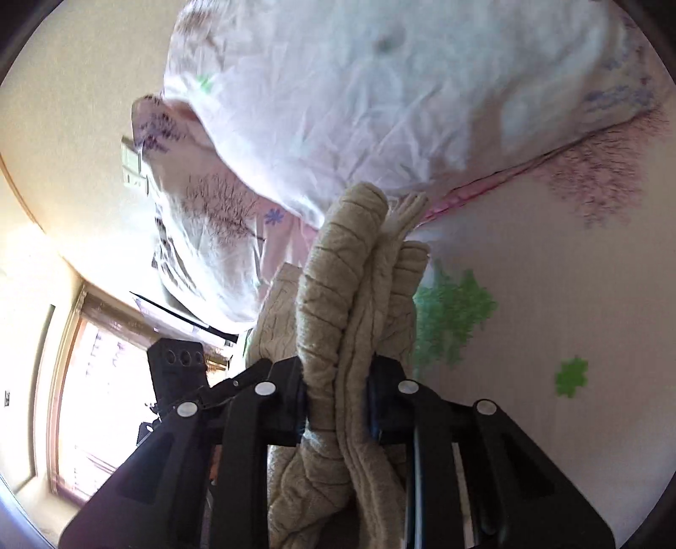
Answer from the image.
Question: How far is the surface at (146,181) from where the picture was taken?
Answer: around 463 mm

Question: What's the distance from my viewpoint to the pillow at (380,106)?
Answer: around 132 mm

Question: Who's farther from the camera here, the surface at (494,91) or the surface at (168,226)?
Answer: the surface at (168,226)

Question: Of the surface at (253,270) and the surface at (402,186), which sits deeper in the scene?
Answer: the surface at (253,270)

